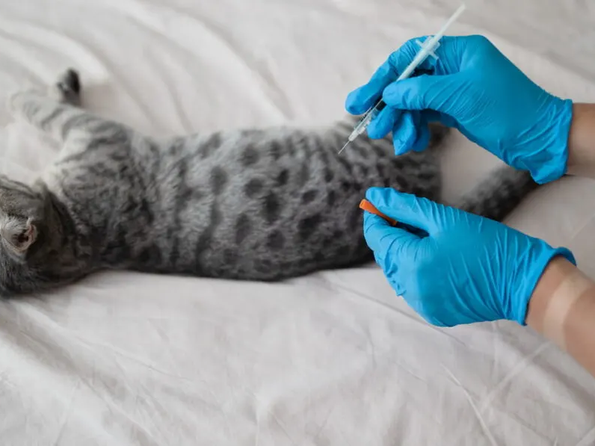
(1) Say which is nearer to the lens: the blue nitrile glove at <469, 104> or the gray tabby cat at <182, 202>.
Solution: the blue nitrile glove
